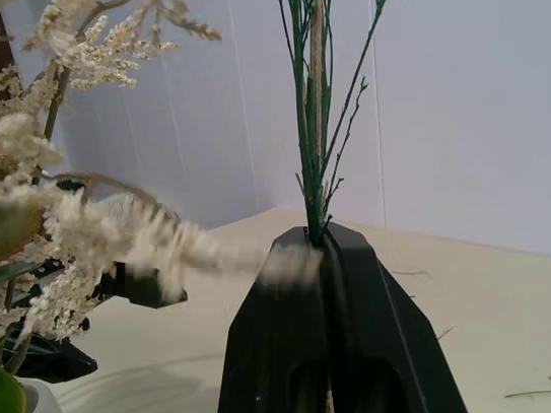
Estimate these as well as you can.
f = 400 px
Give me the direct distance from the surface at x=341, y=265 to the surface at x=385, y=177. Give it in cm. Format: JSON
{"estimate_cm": 63.4}
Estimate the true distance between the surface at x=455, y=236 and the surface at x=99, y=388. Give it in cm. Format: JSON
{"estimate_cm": 51.9}
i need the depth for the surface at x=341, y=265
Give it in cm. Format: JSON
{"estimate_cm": 7.3}
